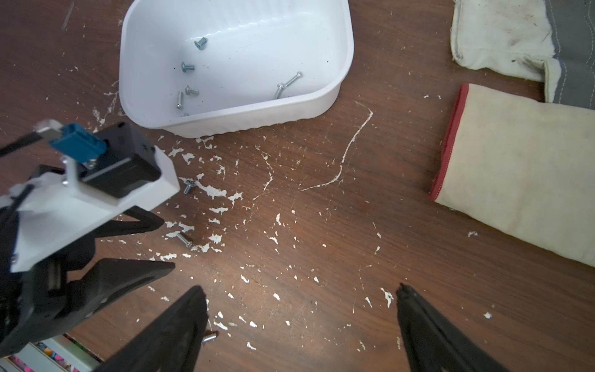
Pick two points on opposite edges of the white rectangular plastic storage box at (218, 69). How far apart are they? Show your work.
Real span ≈ 23.8 cm
Edges: (119, 69), (349, 69)
Span in the image = 349 - 119 = 230 px
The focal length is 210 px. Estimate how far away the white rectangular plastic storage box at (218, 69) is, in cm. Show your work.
Distance = focal length × real span / span in the image = 210 × 23.8 / 230 = 21.7 cm
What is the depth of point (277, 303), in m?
0.23
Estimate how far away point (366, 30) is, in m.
0.26
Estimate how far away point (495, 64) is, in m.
0.23
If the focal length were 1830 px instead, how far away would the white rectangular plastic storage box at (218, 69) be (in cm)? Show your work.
Distance = focal length × real span / span in the image = 1830 × 23.8 / 230 = 189.4 cm
